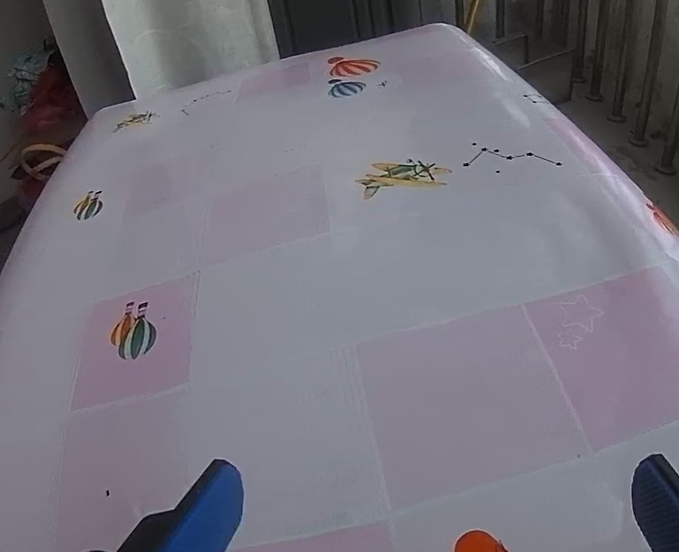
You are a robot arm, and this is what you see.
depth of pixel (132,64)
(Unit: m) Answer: The distance between the lens and pixel (132,64) is 0.80 m.
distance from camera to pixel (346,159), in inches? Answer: Looking through the camera, pixel (346,159) is about 16 in away.
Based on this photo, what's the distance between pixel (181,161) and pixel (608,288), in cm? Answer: The direct distance between pixel (181,161) and pixel (608,288) works out to 40 cm.
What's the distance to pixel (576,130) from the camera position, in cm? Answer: The camera sees pixel (576,130) at a depth of 38 cm.
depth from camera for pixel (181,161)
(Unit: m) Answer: Pixel (181,161) lies at roughly 0.46 m from the camera.
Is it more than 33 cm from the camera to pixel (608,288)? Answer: no
